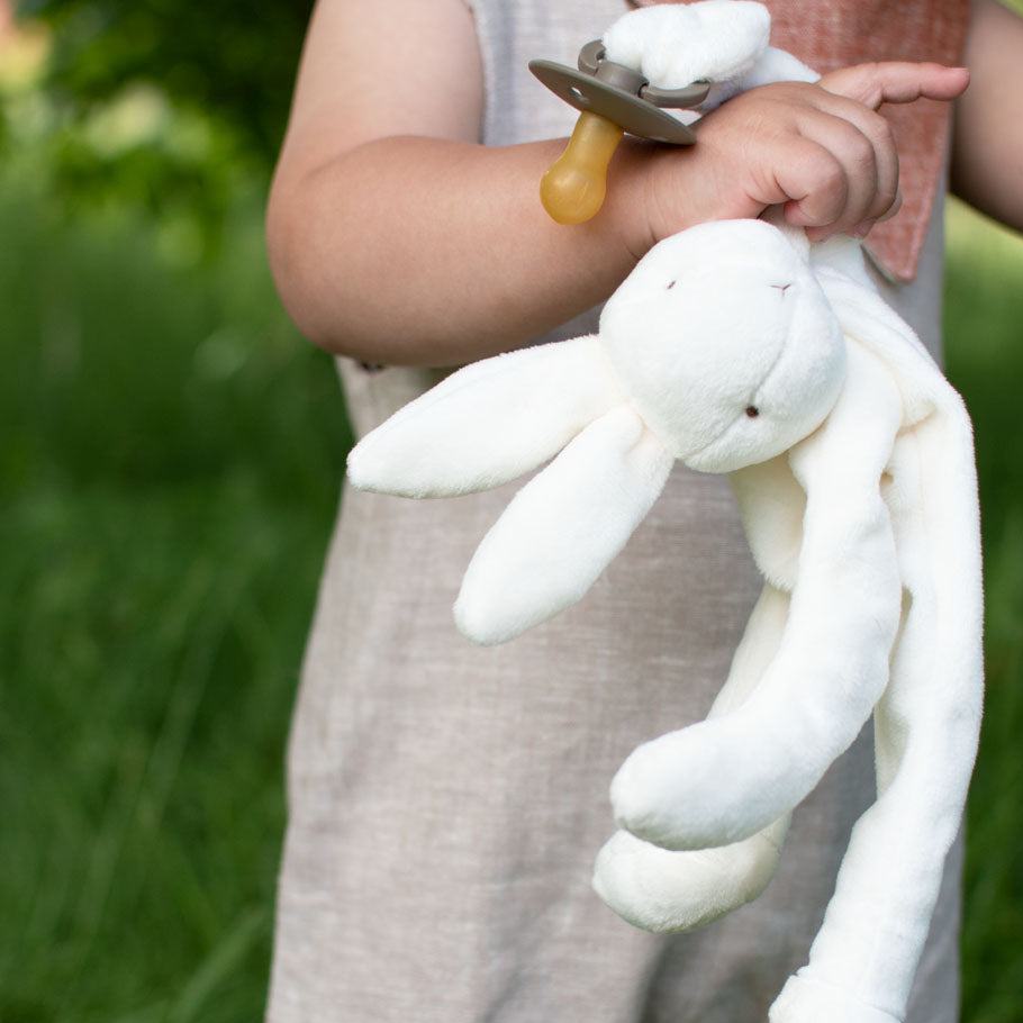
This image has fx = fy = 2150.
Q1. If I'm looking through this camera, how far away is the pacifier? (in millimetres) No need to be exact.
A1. The depth is 604 mm.

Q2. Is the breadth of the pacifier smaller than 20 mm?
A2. Nope.

